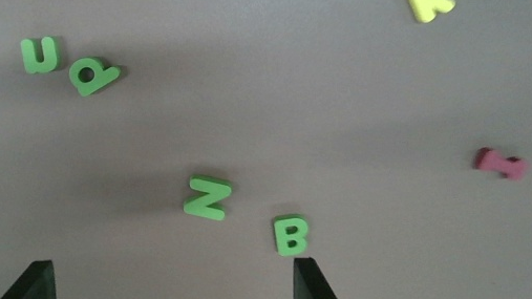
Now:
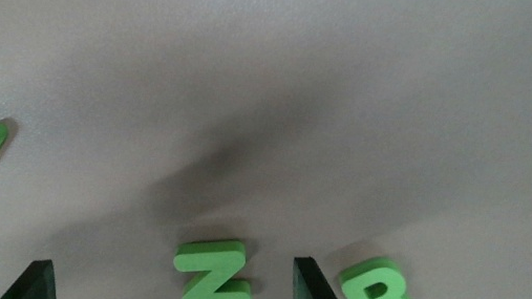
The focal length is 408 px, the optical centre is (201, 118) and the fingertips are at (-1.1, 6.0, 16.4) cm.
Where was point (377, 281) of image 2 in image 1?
[293, 225]
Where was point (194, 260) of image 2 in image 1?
[202, 184]
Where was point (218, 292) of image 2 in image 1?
[208, 206]
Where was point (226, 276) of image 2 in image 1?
[216, 198]
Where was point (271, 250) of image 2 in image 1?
[244, 193]
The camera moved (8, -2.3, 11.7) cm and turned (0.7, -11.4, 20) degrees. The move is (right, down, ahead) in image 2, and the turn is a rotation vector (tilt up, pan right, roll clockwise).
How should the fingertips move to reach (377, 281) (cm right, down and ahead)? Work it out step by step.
Match in image 1: (293, 225)
Lens distortion: small
With the camera's turn undone = (293, 225) rotated by (-0.7, 11.4, -20) degrees = (418, 183)
Disparity in y = 183 - 281 = -98 px
Pixels from centre = 183 - 118 = 65 px
Depth = (focal length * move down - pixels from centre * move ahead) / disparity = (408 * (-2.3) - 65 * 11.7) / (-98) = (-938.4 - 760.5) / (-98) = -1698.9 / (-98) = 17.3 cm
Right of the camera = (x - centre x) * depth / focal length = (377 - 201) * 17.3 / 408 = 7.5 cm
Down from the camera = (y - centre y) * depth / focal length = (281 - 118) * 17.3 / 408 = 6.9 cm
From the fingertips = (right, down, depth) - fingertips = (7.5, 6.9, 17.3) - (-1.1, 6.0, 16.4) = (8.6, 0.9, 0.9) cm
Is that point where the fingertips would close? no
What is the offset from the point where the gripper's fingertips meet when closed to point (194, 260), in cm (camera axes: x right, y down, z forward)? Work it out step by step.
Match in image 1: (202, 184)
Lens distortion: small
With the camera's turn undone = (202, 184) rotated by (-0.7, 11.4, -20) degrees = (307, 172)
Disparity in x = 307 - 194 = 113 px
Pixels from centre = 307 - 201 = 106 px
Depth = (focal length * move right - pixels from centre * move ahead) / disparity = (408 * 8 - 106 * 11.7) / 113 = (3264 - 1240.2) / 113 = 2023.8 / 113 = 17.9 cm
Right of the camera = (x - centre x) * depth / focal length = (194 - 201) * 17.9 / 408 = -0.3 cm
Down from the camera = (y - centre y) * depth / focal length = (260 - 118) * 17.9 / 408 = 6.2 cm
From the fingertips = (right, down, depth) - fingertips = (-0.3, 6.2, 17.9) - (-1.1, 6.0, 16.4) = (0.8, 0.2, 1.5) cm
Is that point where the fingertips would close? maybe
